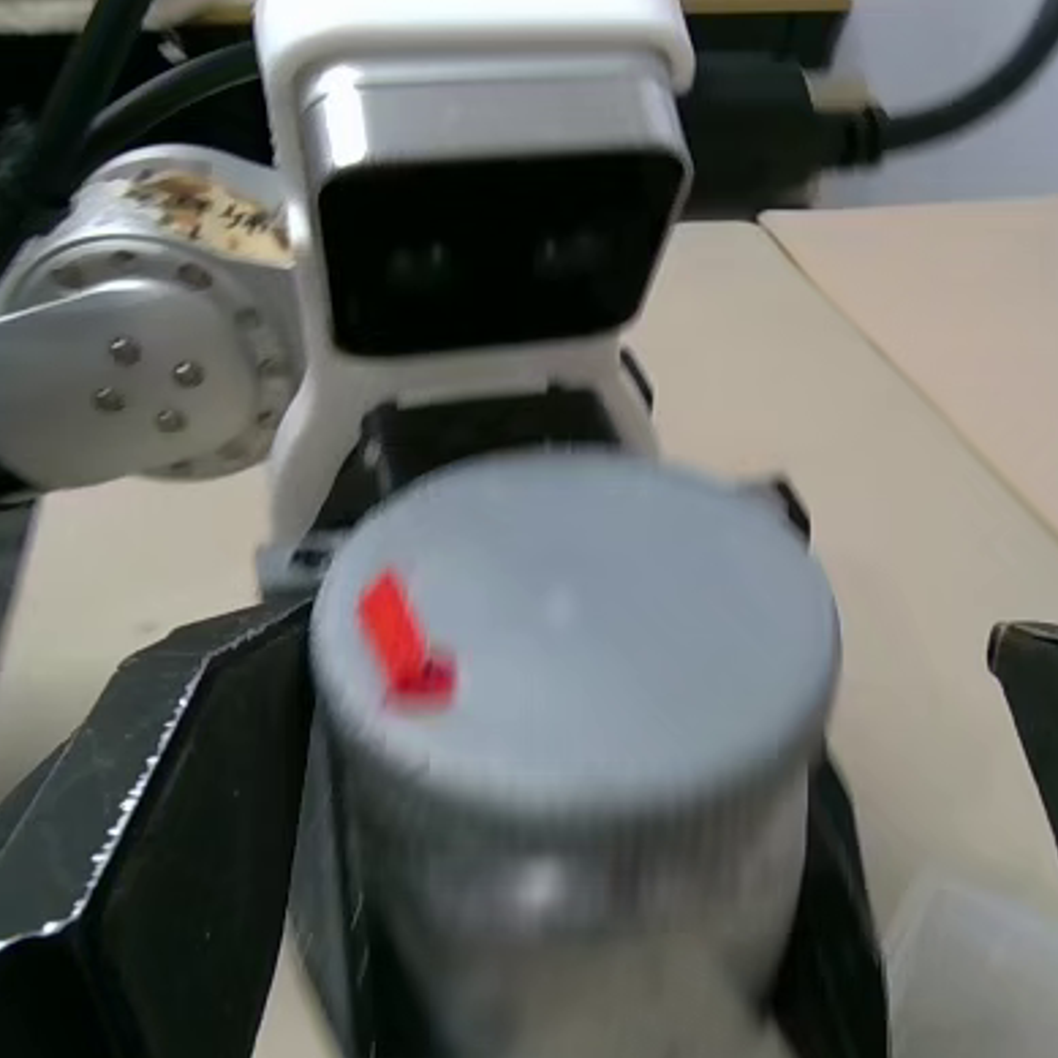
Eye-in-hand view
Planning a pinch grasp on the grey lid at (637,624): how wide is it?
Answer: 4.4 centimeters
